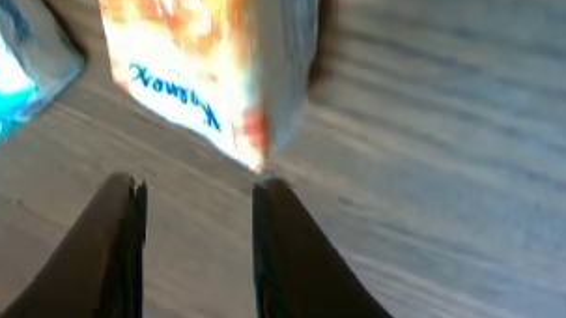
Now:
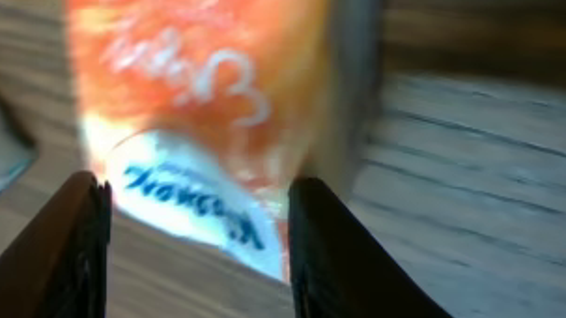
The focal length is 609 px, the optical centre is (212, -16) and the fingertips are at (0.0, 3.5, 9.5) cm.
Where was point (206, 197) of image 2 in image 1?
[184, 90]
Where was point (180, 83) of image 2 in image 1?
out of view
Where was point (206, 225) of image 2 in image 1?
[188, 113]
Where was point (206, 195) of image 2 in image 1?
[184, 88]
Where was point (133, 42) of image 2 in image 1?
out of view
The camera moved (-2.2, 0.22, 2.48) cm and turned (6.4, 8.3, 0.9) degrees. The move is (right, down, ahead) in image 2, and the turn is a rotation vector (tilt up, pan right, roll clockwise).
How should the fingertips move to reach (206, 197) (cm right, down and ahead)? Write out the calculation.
Same point in image 1: (184, 90)
Lens distortion: small
Corrected for the turn = (184, 90) rotated by (-6.4, -8.3, -0.9) degrees = (95, 166)
Shift in x = 95 − 206 = -111 px
Pixels from centre = 95 − 212 = -117 px
Depth = (focal length × move right − pixels from centre × move ahead) / shift = (609 × (-2.2) − (-117) × 2.48) / (-111) = (-1339.8 − (-290.16)) / (-111) = -1049.64 / (-111) = 9.5 cm
Right of the camera = (x − centre x) × depth / focal length = (206 − 212) × 9.5 / 609 = -0.1 cm
Down from the camera = (y − centre y) × depth / focal length = (197 − (-16)) × 9.5 / 609 = 3.3 cm
From the fingertips = (right, down, depth) − fingertips = (-0.1, 3.3, 9.5) − (0.0, 3.5, 9.5) = (-0.1, -0.2, 0.0) cm
Between the fingers? yes
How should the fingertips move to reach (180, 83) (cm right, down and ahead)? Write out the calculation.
Same point in image 1: out of view, so can't triangulate
Estimated depth ≈ 9.6 cm
Right of the camera = (x − centre x) × depth / focal length = (180 − 212) × 9.6 / 609 = -0.5 cm
Down from the camera = (y − centre y) × depth / focal length = (83 − (-16)) × 9.6 / 609 = 1.6 cm
From the fingertips = (right, down, depth) − fingertips = (-0.5, 1.6, 9.6) − (0.0, 3.5, 9.5) = (-0.5, -1.9, 0.1) cm
Between the fingers? maybe
